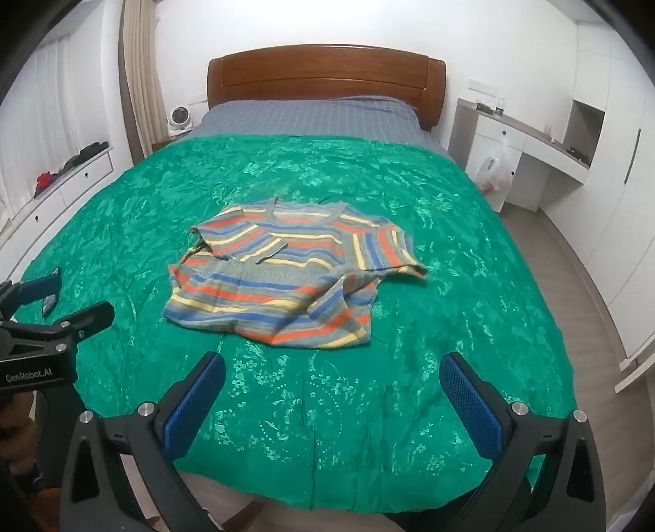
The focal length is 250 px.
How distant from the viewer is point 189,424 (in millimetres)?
70

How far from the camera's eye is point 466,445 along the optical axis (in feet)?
0.760

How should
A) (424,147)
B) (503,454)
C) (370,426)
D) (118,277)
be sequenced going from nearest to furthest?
(503,454), (370,426), (118,277), (424,147)

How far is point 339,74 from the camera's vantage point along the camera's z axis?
4.417 feet

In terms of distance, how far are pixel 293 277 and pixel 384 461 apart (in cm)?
29.0

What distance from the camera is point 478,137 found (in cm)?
124.9

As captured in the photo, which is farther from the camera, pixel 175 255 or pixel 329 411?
pixel 175 255

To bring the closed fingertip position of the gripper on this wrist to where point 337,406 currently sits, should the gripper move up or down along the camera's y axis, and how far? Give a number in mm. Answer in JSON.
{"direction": "down", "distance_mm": 114}

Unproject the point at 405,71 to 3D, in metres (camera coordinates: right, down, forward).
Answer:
(0.534, -1.485, 1.281)

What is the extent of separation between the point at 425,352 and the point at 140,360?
42.0cm

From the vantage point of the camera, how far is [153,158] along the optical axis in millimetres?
894

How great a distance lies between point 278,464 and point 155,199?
29.39 inches

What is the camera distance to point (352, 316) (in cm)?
30.9

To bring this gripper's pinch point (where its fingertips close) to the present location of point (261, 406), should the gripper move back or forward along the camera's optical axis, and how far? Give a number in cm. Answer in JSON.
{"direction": "forward", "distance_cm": 13.7}

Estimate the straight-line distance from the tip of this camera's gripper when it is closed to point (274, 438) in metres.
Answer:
0.195

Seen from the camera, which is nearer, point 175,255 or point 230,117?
point 175,255

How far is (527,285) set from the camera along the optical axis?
0.416 metres

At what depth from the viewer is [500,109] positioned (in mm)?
1111

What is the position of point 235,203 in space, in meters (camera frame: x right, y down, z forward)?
(-0.235, -0.190, 0.576)

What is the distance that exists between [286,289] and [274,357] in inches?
4.05

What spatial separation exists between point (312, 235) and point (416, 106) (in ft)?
5.350

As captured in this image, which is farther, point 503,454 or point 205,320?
point 205,320

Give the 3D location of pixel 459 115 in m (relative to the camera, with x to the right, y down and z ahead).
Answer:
(1.005, -1.279, 1.462)

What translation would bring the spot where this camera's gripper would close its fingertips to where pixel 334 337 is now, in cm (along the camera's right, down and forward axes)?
(0.4, 3.8, 19.4)

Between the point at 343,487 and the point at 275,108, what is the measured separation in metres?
1.814

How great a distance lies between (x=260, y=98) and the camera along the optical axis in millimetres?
1476

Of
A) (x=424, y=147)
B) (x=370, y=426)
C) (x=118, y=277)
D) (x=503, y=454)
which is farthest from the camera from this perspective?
(x=424, y=147)
